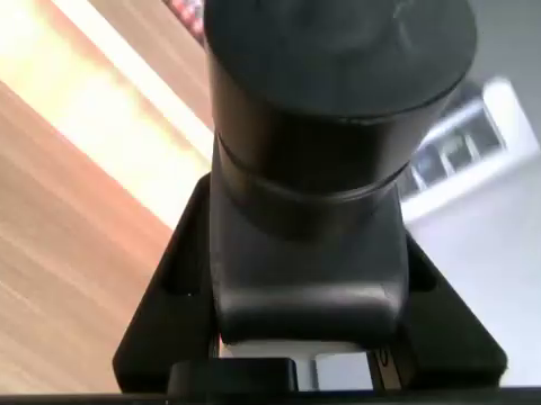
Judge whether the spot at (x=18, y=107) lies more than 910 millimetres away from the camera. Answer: No
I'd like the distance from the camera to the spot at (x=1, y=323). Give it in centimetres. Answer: About 37.5 centimetres
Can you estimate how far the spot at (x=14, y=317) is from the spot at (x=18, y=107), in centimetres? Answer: About 30.7 centimetres
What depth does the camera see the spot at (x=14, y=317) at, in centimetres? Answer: About 38.7 centimetres
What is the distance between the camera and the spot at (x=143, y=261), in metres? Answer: About 0.588 metres
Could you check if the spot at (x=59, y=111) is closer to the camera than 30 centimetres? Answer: No
